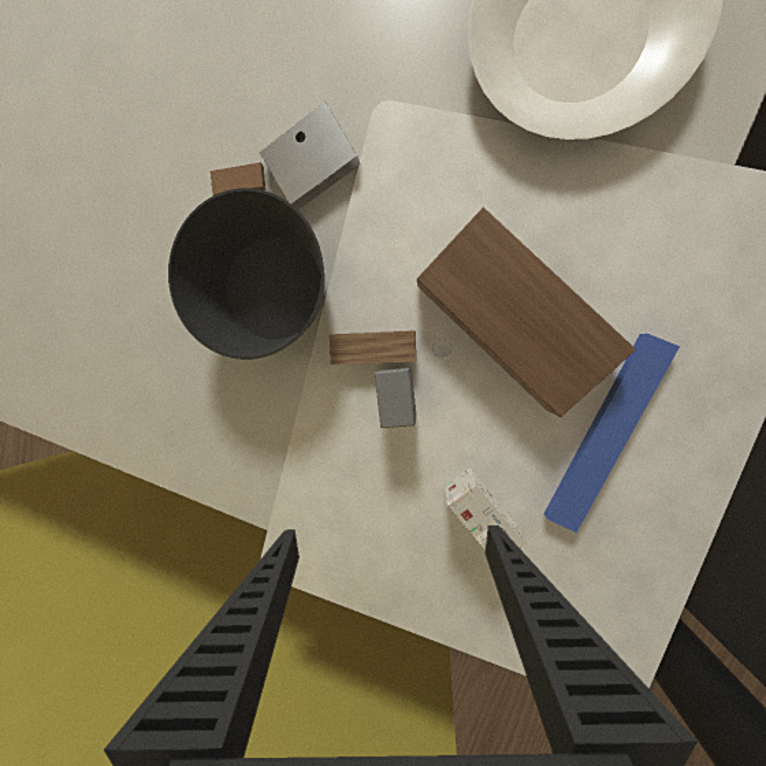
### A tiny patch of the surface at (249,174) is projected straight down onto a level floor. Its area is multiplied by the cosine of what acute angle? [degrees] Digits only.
0

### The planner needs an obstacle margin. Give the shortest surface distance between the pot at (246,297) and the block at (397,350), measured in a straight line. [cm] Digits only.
2.0

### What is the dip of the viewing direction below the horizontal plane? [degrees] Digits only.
81

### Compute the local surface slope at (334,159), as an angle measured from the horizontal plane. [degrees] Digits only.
0

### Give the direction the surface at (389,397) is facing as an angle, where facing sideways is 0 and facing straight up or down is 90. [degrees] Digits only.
90

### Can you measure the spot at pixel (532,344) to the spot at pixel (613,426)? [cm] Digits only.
11.3

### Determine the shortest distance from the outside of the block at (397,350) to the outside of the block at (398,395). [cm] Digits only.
0.6

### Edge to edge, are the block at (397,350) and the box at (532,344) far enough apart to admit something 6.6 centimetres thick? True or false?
False

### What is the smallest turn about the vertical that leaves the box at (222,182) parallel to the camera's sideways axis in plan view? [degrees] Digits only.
4

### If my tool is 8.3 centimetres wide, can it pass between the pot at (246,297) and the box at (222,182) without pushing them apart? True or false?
False

